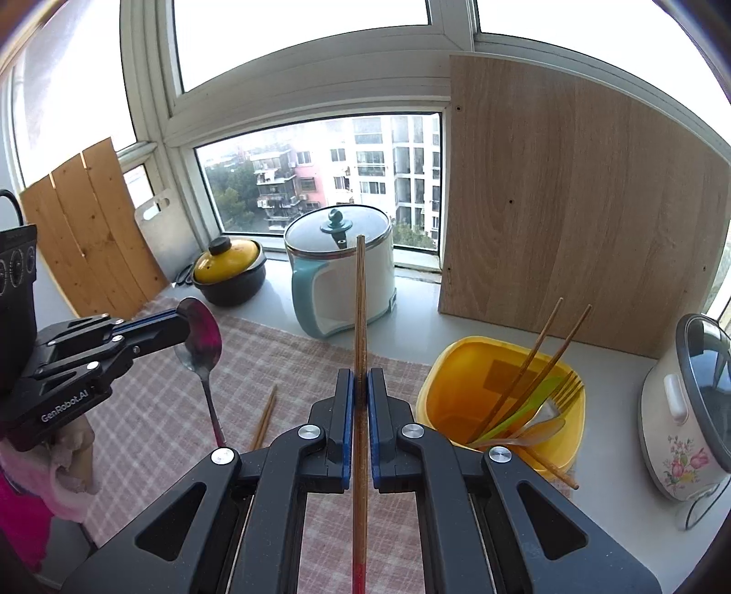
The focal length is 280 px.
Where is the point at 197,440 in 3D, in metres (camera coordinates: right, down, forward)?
(-0.234, 0.196, 0.320)

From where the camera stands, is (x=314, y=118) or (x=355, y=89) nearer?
(x=355, y=89)

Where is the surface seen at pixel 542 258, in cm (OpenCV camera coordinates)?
(26.4, -6.6, 34.3)

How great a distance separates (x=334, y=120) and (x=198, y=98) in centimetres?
32.6

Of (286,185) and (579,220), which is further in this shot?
(286,185)

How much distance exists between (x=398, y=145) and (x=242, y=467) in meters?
0.515

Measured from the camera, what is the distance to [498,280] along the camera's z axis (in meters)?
0.392

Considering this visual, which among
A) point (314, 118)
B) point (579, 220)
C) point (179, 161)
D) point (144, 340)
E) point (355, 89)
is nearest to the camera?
point (144, 340)

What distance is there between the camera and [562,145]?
0.816ft

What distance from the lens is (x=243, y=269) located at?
0.498 metres

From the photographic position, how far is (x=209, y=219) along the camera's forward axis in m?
0.706

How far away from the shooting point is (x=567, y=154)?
0.827 feet

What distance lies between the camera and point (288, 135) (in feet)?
1.630

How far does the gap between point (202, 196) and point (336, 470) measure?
81.2 cm

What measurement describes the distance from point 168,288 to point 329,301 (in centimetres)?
52.3

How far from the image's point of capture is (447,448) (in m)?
0.070

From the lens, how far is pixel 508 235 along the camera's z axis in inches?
13.81

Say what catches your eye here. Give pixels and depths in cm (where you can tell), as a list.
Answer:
- tub [457,389]: 28.1 cm
- spoon [200,341]: 15.6 cm
- long wooden chopstick [360,302]
- flowered rice cooker [685,411]
